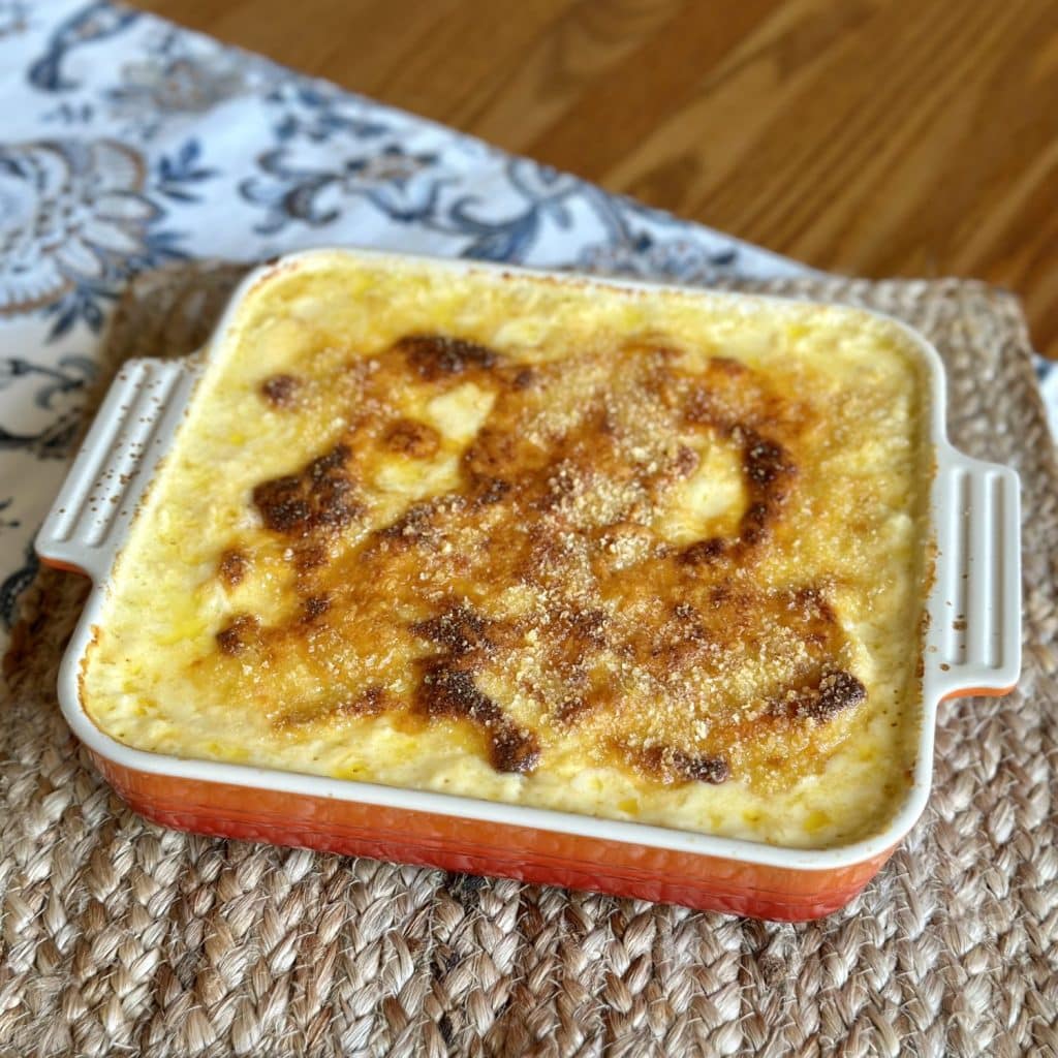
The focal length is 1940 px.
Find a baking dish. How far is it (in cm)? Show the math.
Pixel: (526, 829)
Opposite edges: (67, 658), (1007, 688)
Size in pixels = sqrt((1007 - 67)^2 + (688 - 658)^2) = 940 px
Physical size: about 25.8 cm
Depth = focal length * physical size / size in pixels = 1940 * 25.8 / 940 = 53.2 cm
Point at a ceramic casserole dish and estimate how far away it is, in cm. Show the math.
Pixel: (539, 583)
Opposite edges: (43, 546), (1014, 613)
Size in pixels = sqrt((1014 - 43)^2 + (613 - 546)^2) = 973 px
Physical size: about 28.5 cm
Depth = focal length * physical size / size in pixels = 1940 * 28.5 / 973 = 56.8 cm
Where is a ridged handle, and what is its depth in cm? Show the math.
Pixel: (977, 581)
Opposite edges: (973, 693), (982, 463)
Size in pixels = sqrt((982 - 973)^2 + (693 - 463)^2) = 230 px
Physical size: about 6.7 cm
Depth = focal length * physical size / size in pixels = 1940 * 6.7 / 230 = 56.5 cm
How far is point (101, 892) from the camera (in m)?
0.544
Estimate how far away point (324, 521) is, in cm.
57.9
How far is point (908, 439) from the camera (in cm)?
60.8
